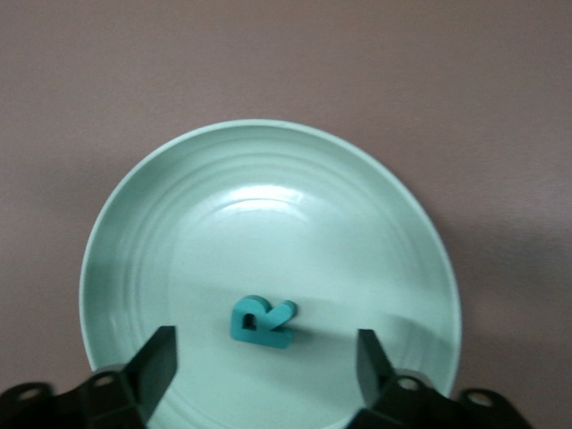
Query: Locate a pale green plate and estimate the distance from the camera (cm).
Result: (268, 214), 19.2 cm
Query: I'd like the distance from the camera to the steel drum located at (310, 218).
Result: no steel drum in view
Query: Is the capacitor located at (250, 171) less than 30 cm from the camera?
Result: not in this picture
